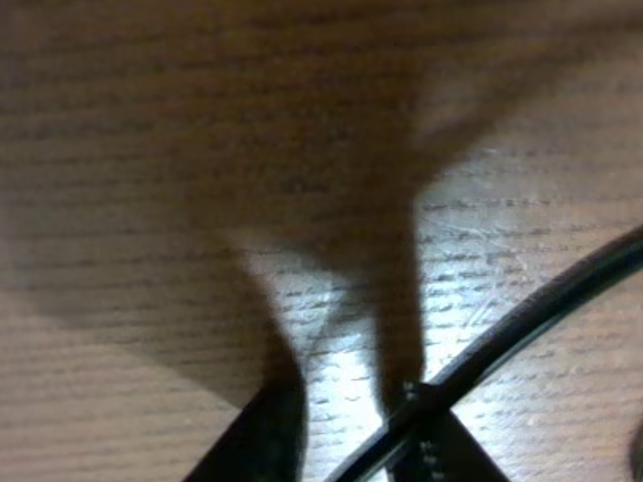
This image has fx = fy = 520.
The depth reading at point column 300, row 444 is 10 centimeters.
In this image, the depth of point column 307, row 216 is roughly 7 centimeters.
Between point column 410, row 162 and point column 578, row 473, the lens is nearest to point column 410, row 162.
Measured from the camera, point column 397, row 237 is 8 centimeters away.
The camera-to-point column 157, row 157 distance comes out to 7 centimeters.
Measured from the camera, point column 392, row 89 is 7 centimeters away.
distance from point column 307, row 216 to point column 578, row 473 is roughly 9 centimeters
